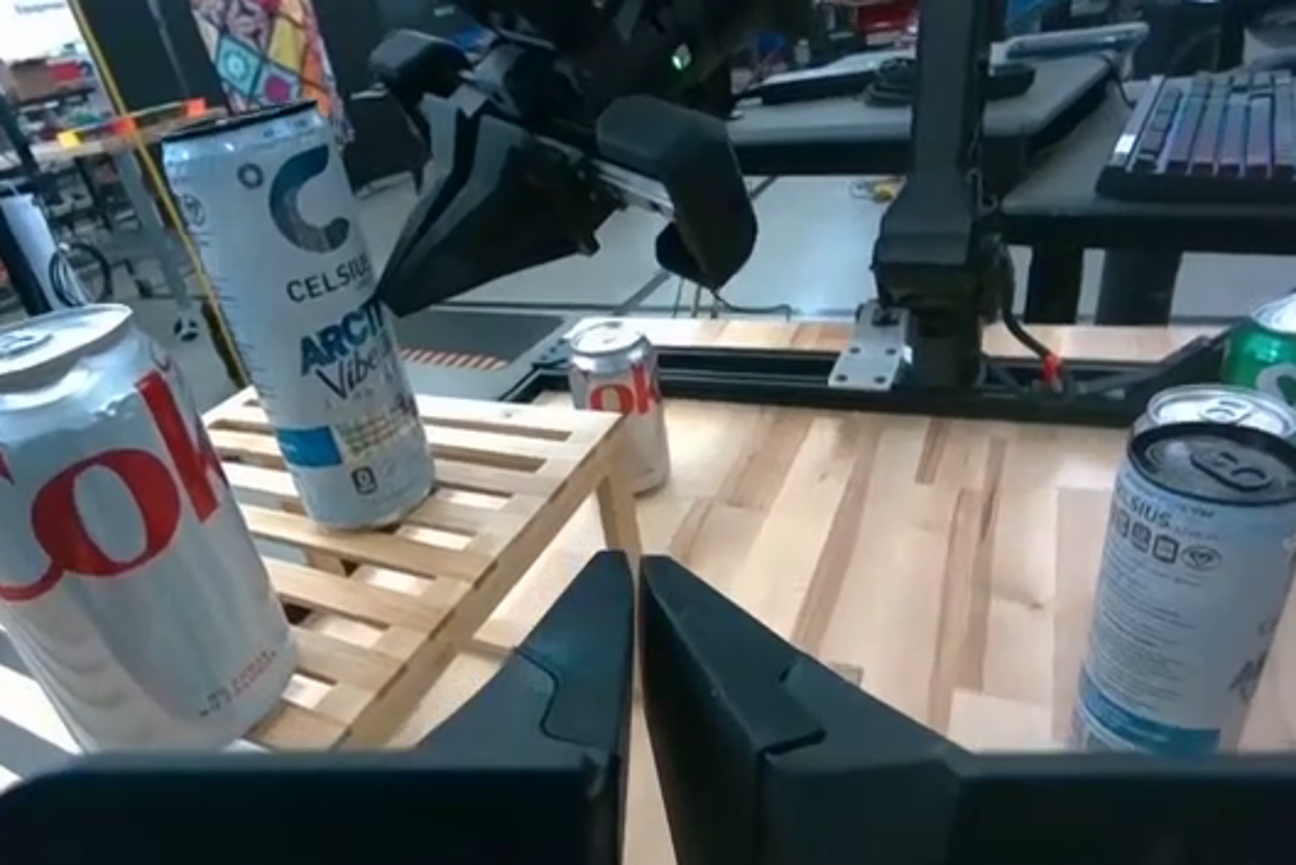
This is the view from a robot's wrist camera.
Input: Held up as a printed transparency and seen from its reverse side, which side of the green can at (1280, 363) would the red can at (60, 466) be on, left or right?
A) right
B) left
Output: A
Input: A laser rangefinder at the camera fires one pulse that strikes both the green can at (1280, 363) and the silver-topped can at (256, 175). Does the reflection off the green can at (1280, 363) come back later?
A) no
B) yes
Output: B
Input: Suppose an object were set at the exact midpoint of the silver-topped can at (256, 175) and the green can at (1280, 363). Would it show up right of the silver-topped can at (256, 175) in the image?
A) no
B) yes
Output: B
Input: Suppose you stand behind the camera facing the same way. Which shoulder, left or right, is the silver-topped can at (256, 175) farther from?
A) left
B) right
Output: B
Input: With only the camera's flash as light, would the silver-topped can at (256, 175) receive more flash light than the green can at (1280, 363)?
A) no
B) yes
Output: B
